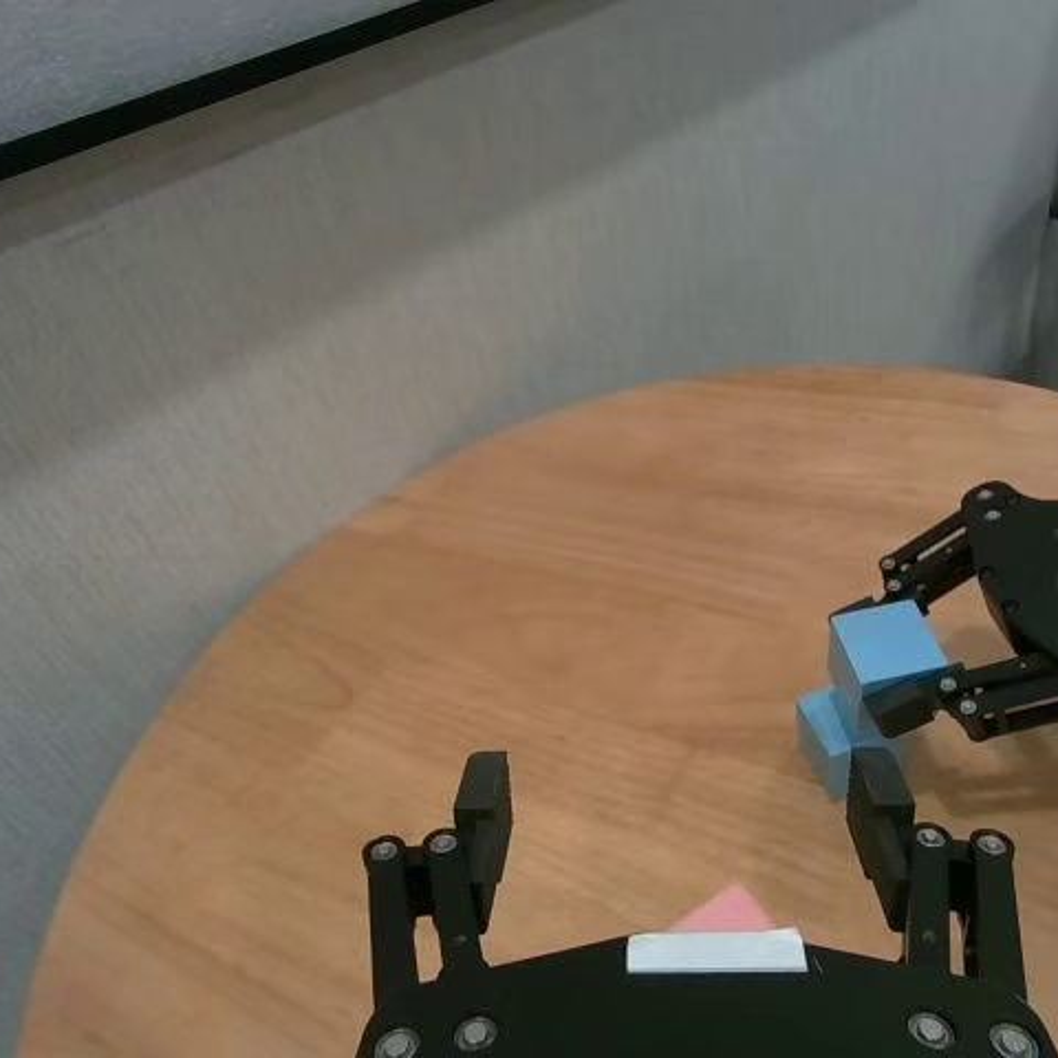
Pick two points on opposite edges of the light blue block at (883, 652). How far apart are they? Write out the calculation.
Actual size ≈ 3.9 cm
Endpoints: (831, 678), (932, 628)
Apparent size = √((932 - 831)² + (678 - 628)²) = 113 px
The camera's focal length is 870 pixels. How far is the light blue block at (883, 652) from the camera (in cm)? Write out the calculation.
Depth = focal length × actual size / apparent size = 870 × 3.9 / 113 = 30.0 cm
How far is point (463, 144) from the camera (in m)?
0.512
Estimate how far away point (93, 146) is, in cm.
35.2
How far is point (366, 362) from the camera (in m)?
0.512
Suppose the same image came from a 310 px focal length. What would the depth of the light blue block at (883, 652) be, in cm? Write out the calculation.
Depth = focal length × actual size / apparent size = 310 × 3.9 / 113 = 10.7 cm
